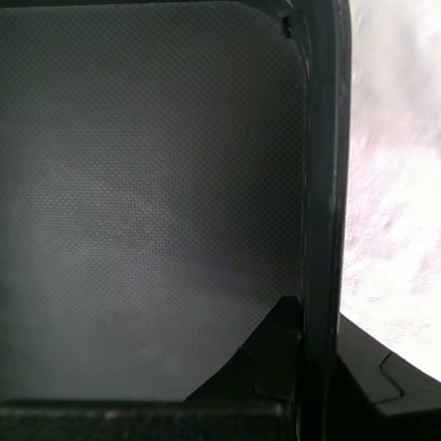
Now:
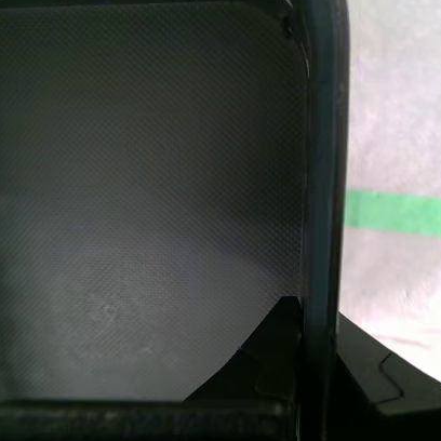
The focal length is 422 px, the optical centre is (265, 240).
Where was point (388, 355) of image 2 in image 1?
on the gripper
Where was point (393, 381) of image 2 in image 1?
on the gripper
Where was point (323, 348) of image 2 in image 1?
on the gripper
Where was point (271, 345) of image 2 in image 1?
on the gripper
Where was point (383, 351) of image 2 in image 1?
on the gripper
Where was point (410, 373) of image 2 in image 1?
on the gripper
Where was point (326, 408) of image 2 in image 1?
on the gripper
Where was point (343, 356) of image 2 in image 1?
on the gripper
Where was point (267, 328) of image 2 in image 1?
on the gripper
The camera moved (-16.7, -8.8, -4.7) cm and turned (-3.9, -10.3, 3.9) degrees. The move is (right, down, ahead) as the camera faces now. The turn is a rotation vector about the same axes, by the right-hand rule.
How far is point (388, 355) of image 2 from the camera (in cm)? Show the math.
Same point in image 1: it moves with the camera, so can't triangulate
Depth ≈ 7.3 cm
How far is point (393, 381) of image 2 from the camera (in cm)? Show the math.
Same point in image 1: it moves with the camera, so can't triangulate
Depth ≈ 6.4 cm
